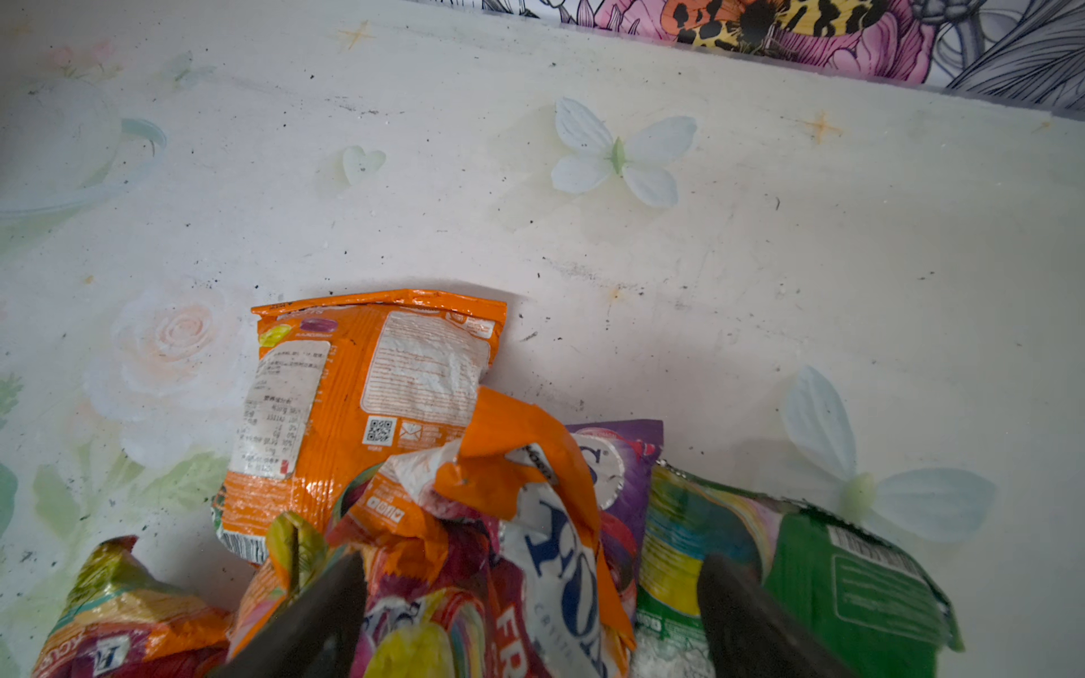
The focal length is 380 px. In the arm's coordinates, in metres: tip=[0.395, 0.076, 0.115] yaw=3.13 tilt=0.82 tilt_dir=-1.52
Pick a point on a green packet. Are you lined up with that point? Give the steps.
Green packet: pixel (849, 585)
Where the gripper would land if lowered straight down: (529, 571)
Gap right in the picture: about 0.106 m
Gap up in the picture: about -0.008 m
Picture right, in the arm's axes = (cos(yaw), sin(yaw)) = (cos(3.13), sin(3.13)) = (-1.000, 0.012)
Picture up, in the arm's axes = (-sin(yaw), cos(yaw)) = (-0.012, -1.000)
Move = gap right * picture right + gap up * picture up = 0.106 * (-1.000, 0.012) + (-0.008) * (-0.012, -1.000) = (-0.106, 0.009) m
New position = tip + move = (0.395, 0.076) + (-0.106, 0.009) = (0.289, 0.085) m
Distance to move = sqrt((-0.106)^2 + 0.009^2) = 0.106 m
Lined up (within 0.02 m)? 0.106 >= 0.02, so no
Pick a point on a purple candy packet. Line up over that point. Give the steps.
Purple candy packet: pixel (619, 446)
Where the gripper would land if lowered straight down: (529, 571)
Gap right in the picture: about 0.039 m
Gap up in the picture: about 0.041 m
Picture right, in the arm's axes = (cos(yaw), sin(yaw)) = (cos(3.13), sin(3.13)) = (-1.000, 0.012)
Picture up, in the arm's axes = (-sin(yaw), cos(yaw)) = (-0.012, -1.000)
Move = gap right * picture right + gap up * picture up = 0.039 * (-1.000, 0.012) + 0.041 * (-0.012, -1.000) = (-0.039, -0.041) m
New position = tip + move = (0.395, 0.076) + (-0.039, -0.041) = (0.356, 0.035) m
Distance to move = sqrt((-0.039)^2 + (-0.041)^2) = 0.057 m
Lined up before moving (within 0.02 m)? 0.057 >= 0.02, so no
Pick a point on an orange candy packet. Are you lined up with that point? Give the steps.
Orange candy packet: pixel (370, 368)
Where the gripper would land if lowered straight down: (529, 571)
Gap right in the picture: about -0.076 m
Gap up in the picture: about 0.072 m
Picture right, in the arm's axes = (cos(yaw), sin(yaw)) = (cos(3.13), sin(3.13)) = (-1.000, 0.012)
Picture up, in the arm's axes = (-sin(yaw), cos(yaw)) = (-0.012, -1.000)
Move = gap right * picture right + gap up * picture up = -0.076 * (-1.000, 0.012) + 0.072 * (-0.012, -1.000) = (0.075, -0.073) m
New position = tip + move = (0.395, 0.076) + (0.075, -0.073) = (0.470, 0.003) m
Distance to move = sqrt(0.075^2 + (-0.073)^2) = 0.105 m
Lined up (within 0.02 m)? 0.105 >= 0.02, so no
